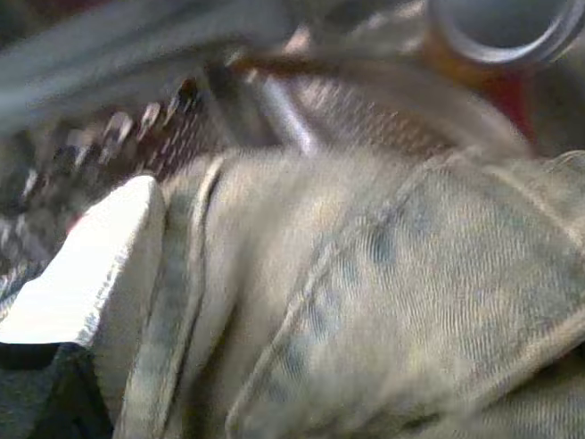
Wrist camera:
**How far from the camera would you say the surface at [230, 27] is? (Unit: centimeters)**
50.0 cm

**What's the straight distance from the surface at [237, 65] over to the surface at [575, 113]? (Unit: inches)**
11.7 in

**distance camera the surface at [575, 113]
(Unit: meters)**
0.457 m

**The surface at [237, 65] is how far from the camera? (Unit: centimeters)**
53.3 cm

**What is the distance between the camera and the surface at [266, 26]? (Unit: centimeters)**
52.0 cm

